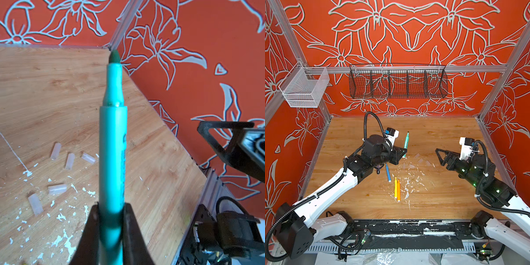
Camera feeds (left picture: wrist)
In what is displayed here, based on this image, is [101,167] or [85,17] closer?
[101,167]

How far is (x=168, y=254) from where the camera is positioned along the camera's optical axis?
1.298ft

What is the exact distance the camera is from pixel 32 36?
452mm

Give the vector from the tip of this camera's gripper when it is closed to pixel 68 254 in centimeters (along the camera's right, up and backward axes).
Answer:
(-10.3, -16.4, -17.2)

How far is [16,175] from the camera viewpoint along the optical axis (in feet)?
0.875

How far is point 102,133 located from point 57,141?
12.85 inches

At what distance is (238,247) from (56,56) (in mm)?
705

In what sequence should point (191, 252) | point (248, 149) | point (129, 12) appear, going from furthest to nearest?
point (129, 12) → point (191, 252) → point (248, 149)

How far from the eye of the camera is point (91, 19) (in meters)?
0.571

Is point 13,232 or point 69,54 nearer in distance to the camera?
point 13,232

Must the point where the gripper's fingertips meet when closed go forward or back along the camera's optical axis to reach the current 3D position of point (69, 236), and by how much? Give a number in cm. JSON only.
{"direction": "forward", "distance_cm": 18.5}

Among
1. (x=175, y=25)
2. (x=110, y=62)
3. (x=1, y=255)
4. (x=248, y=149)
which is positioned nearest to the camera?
(x=110, y=62)

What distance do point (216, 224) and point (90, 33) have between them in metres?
0.772

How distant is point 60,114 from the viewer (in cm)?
39.1

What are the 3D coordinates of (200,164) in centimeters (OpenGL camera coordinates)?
(30.7, -14.0, -75.7)

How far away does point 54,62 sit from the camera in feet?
1.543

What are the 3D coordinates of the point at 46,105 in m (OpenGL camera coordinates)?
(-0.239, 0.069, -0.376)

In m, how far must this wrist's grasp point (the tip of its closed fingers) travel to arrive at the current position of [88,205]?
0.270

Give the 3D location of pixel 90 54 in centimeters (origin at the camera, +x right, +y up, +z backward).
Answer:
(-18.5, 31.6, -61.3)

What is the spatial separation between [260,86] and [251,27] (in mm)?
173

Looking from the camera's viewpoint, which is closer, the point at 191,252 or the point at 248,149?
the point at 248,149

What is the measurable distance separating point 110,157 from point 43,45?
1.971ft

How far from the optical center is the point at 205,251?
1.494 feet

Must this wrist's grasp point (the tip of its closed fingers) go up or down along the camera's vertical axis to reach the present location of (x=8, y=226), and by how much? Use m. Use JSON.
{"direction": "down", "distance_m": 0.105}

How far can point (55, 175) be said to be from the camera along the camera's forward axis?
31.3 centimetres

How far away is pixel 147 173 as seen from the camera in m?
0.485

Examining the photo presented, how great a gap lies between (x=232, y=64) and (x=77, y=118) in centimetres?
55.1
